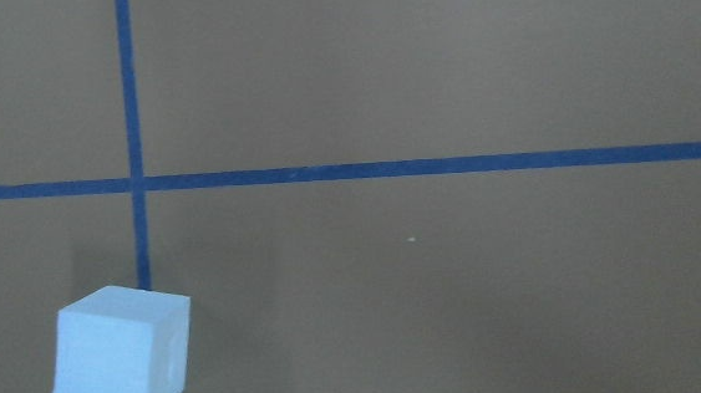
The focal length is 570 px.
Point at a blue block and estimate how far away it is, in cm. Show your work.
Position in the image: (121, 336)
Opposite edges: (58, 349), (186, 357)
Span in the image = √((186 - 58)² + (357 - 349)²) = 128 px
Real span ≈ 7.6 cm
Depth = focal length × real span / span in the image = 570 × 7.6 / 128 = 33.8 cm
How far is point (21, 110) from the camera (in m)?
0.412
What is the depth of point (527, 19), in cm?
35.3
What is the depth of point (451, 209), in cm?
35.7
